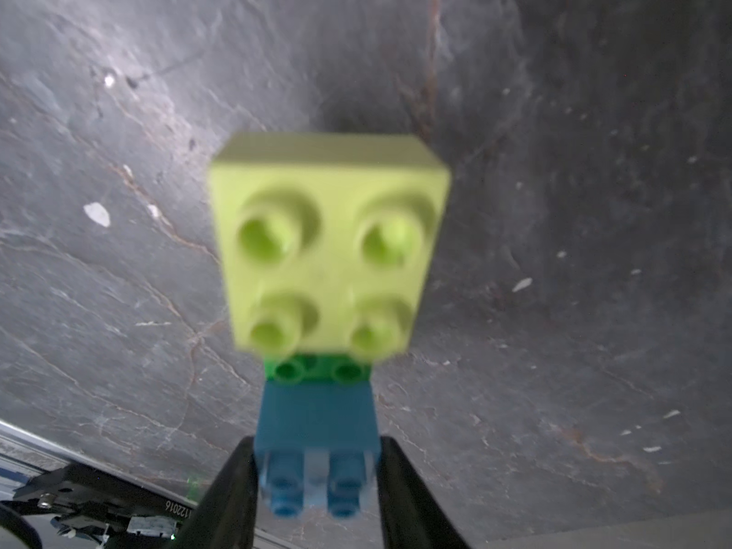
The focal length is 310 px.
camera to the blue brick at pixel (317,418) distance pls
Approximately 8.5 cm.

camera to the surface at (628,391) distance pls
Approximately 18.0 cm.

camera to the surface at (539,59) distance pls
Approximately 7.7 cm.

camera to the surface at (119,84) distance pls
Approximately 6.5 cm.

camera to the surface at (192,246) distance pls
Approximately 9.4 cm.

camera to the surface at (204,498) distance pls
Approximately 6.4 cm.

